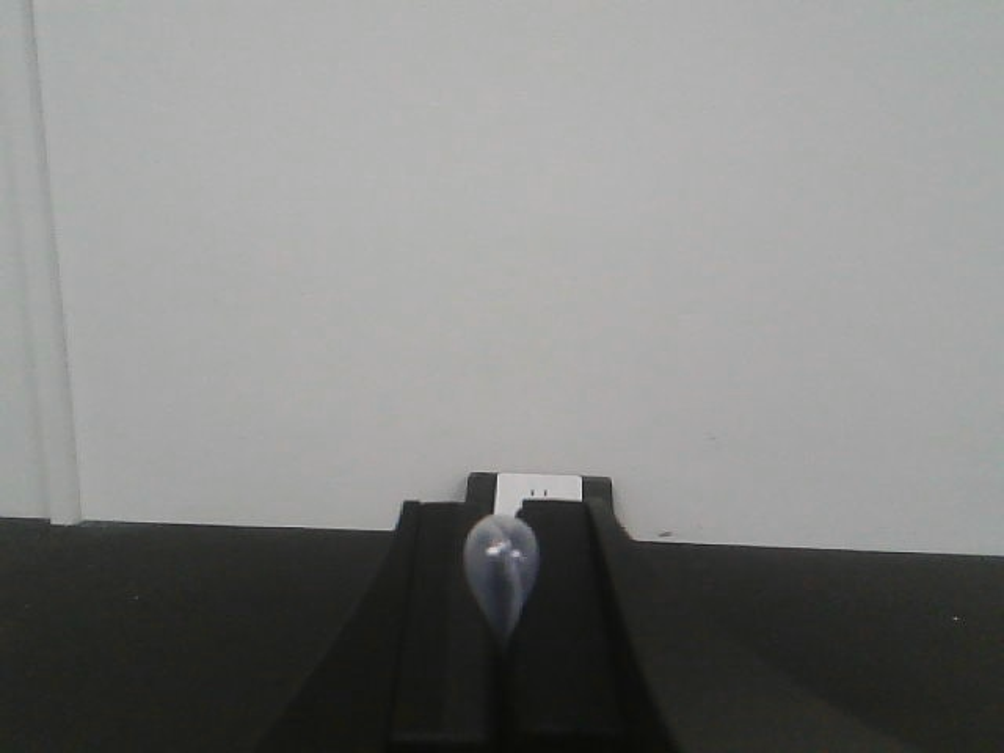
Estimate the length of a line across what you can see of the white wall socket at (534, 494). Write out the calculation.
True span ≈ 8.5 cm
Edges: (496, 494), (581, 494)
Span in the image = 581 - 496 = 85 px
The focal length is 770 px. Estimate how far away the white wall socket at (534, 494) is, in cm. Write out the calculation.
Depth = focal length × true span / span in the image = 770 × 8.5 / 85 = 77.0 cm
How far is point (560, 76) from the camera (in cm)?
73.6
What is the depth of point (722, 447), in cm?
78.7
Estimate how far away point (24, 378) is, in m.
0.810
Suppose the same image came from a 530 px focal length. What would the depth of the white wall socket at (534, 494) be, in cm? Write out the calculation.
Depth = focal length × true span / span in the image = 530 × 8.5 / 85 = 53.0 cm
